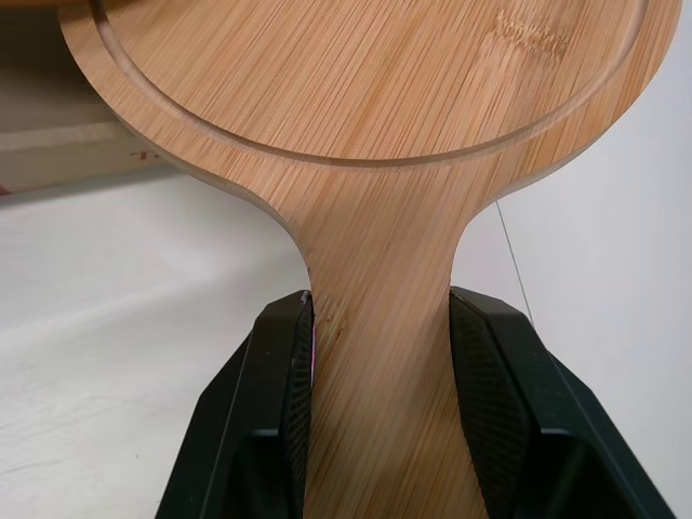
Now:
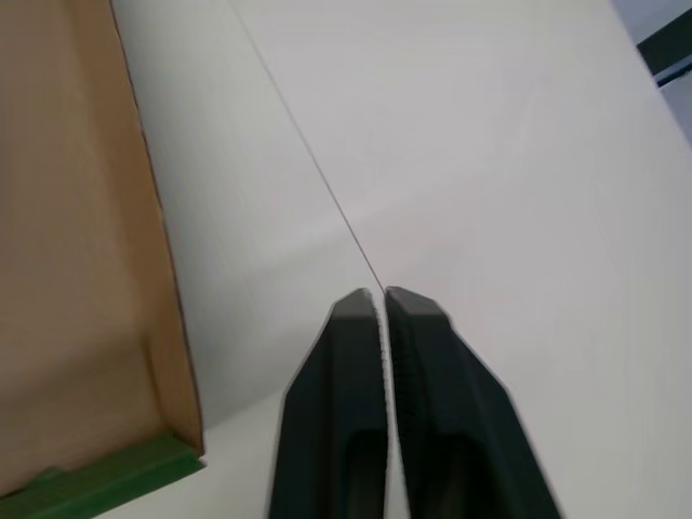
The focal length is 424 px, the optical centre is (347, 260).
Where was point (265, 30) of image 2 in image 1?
out of view
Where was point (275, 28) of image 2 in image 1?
out of view
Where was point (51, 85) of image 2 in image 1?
out of view
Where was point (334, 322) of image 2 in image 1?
on the gripper
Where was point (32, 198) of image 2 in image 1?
out of view
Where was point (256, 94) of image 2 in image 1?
out of view
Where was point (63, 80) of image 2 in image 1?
out of view
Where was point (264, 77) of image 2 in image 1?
out of view
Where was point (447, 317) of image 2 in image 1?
on the gripper
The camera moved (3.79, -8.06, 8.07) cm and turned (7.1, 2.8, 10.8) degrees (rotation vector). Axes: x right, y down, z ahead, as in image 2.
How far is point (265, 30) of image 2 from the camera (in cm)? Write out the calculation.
In image 1: out of view, so can't triangulate
Depth ≈ 20.4 cm
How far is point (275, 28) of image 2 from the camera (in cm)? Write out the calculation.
In image 1: out of view, so can't triangulate
Depth ≈ 20.7 cm
